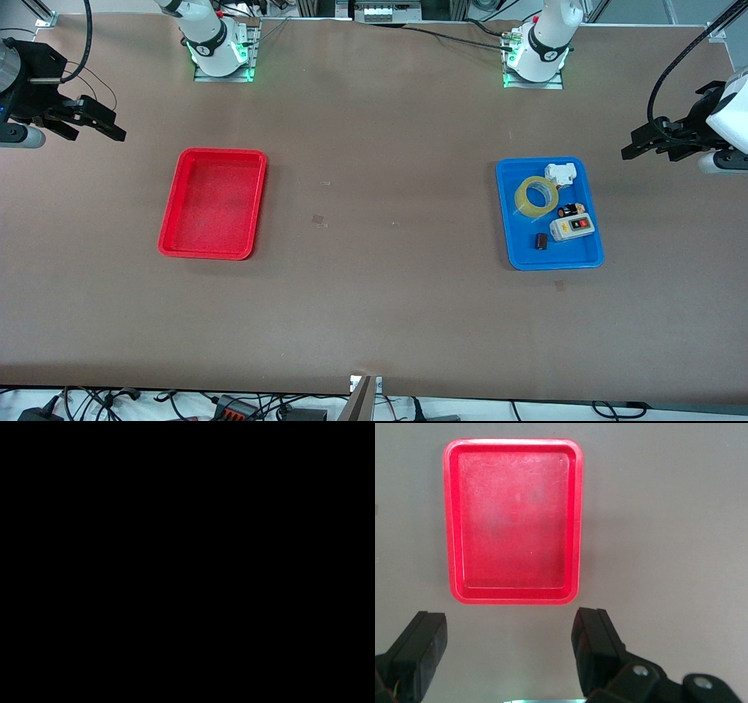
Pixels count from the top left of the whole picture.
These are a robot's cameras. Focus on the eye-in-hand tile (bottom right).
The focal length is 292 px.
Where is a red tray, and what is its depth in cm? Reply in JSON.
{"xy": [512, 521], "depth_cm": 59.7}
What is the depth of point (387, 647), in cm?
66.8
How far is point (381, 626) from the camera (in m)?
0.650
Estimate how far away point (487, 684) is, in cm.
67.8
